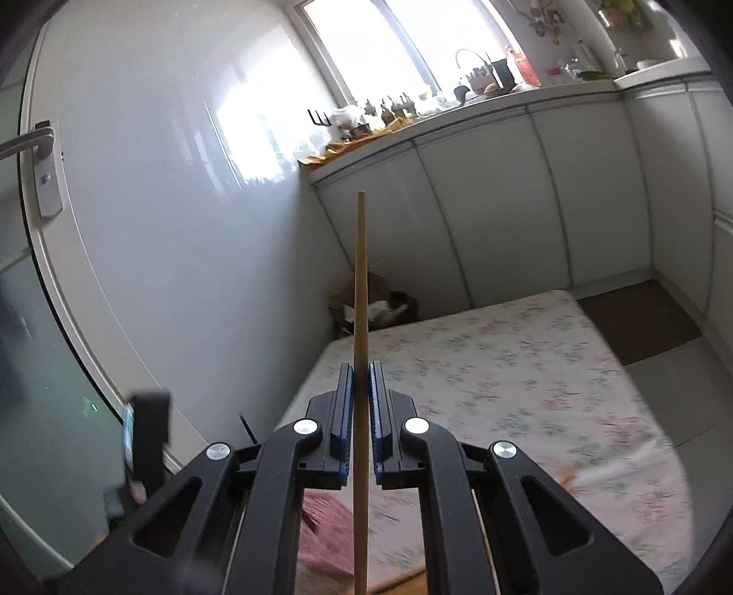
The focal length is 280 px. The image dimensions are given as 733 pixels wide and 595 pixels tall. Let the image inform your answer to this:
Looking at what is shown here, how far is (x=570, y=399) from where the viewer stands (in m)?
0.28

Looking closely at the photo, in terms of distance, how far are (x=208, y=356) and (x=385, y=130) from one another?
41.54 inches

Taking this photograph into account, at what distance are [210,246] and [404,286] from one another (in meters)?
0.70

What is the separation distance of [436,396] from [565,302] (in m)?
0.32

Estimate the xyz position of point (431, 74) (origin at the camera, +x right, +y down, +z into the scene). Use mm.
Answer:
(376, -1240, 1119)

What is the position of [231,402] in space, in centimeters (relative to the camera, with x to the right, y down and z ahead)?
(-27.9, 21.2, 53.6)

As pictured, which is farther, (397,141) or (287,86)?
(287,86)

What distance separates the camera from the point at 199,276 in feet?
1.75

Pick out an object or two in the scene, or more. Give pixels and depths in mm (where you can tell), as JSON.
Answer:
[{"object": "cluttered counter", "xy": [412, 115], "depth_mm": 1221}, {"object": "wooden chopstick", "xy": [360, 284]}, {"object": "handle", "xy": [28, 142]}]

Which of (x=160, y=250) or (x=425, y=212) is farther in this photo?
(x=425, y=212)

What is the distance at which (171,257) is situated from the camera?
47.4cm

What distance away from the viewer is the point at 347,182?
0.93 metres

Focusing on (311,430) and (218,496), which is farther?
(311,430)

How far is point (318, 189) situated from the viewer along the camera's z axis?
3.222 feet

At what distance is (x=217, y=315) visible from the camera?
21.98 inches

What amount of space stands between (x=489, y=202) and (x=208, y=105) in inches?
35.91

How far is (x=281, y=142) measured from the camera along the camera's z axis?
85.8cm

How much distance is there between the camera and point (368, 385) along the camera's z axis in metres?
0.11
